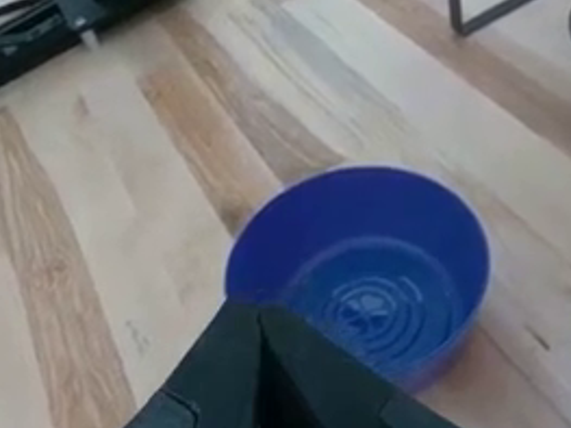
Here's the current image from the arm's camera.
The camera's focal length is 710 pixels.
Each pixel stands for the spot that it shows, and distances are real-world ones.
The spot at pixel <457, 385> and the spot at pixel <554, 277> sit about 7.3 cm from each other.
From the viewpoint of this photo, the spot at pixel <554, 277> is 35.3 cm away.
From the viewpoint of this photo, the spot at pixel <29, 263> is 44.9 cm away.
